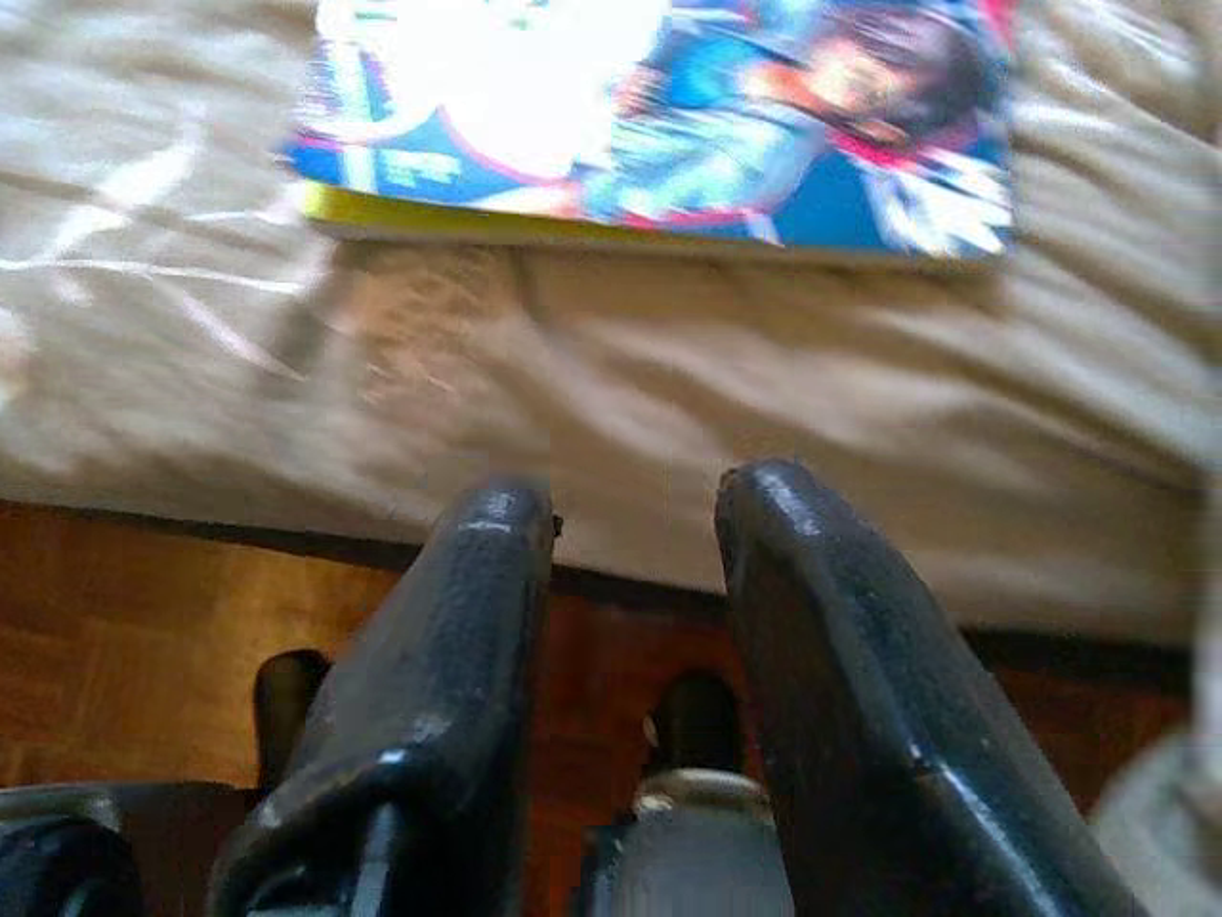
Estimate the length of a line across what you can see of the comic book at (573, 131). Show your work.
True size ≈ 22.1 cm
Edge pixels: (293, 131), (1009, 131)
Apparent size = 1009 - 293 = 716 px
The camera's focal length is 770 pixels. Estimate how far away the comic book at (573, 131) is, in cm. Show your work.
Depth = focal length * true size / apparent size = 770 * 22.1 / 716 = 23.8 cm
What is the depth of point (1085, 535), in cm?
22.7
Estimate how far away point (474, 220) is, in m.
0.242
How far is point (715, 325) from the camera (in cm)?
23.4
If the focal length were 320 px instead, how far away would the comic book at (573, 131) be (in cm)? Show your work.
Depth = focal length * true size / apparent size = 320 * 22.1 / 716 = 9.9 cm
